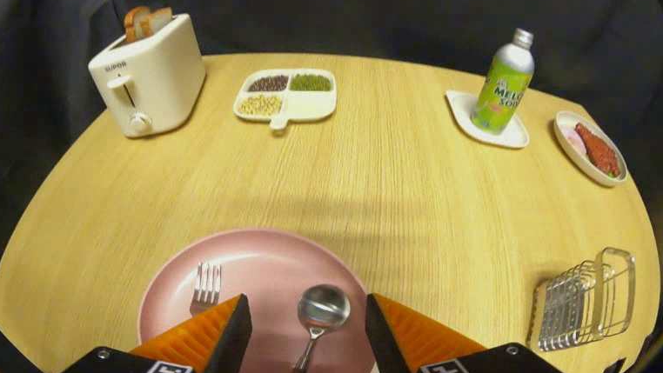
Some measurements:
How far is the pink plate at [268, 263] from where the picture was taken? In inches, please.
Approximately 10.1 inches.
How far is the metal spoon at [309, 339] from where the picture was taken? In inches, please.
Approximately 8.3 inches.
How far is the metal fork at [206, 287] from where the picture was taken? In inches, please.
Approximately 9.2 inches.
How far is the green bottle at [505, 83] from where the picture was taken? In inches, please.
Approximately 12.9 inches.
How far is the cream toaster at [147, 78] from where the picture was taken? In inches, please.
Approximately 11.8 inches.
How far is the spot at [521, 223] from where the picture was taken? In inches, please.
Approximately 11.8 inches.
